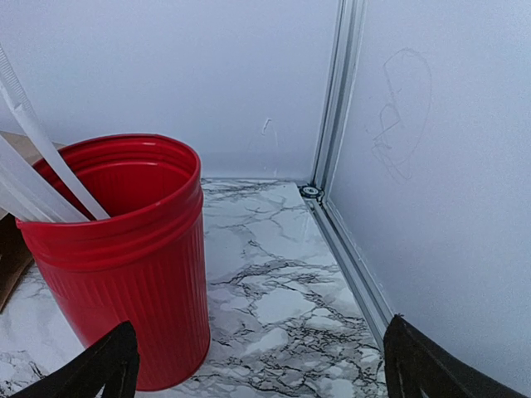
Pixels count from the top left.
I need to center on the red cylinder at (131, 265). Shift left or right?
Going by the photo, left.

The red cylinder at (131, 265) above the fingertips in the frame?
Yes.

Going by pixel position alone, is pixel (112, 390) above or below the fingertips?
Pixel (112, 390) appears below the fingertips in the image.

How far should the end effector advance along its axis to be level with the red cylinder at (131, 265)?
2.4 centimetres along the approach axis.

